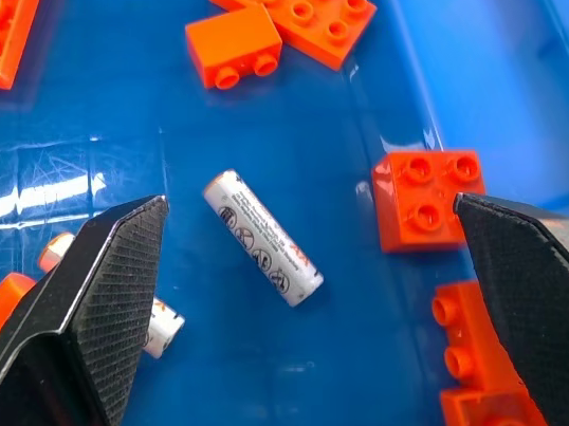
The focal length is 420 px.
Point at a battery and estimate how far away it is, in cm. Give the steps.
Pixel: (268, 243)
Endpoints: (213, 179), (309, 294)
Apparent size = √((309 - 213)² + (294 - 179)²) = 150 px
Real size ≈ 4.4 cm
Distance from the camera = focal length · real size / apparent size = 420 · 4.4 / 150 = 12.3 cm
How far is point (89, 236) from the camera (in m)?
0.074
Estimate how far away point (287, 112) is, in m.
0.150
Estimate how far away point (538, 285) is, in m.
0.071
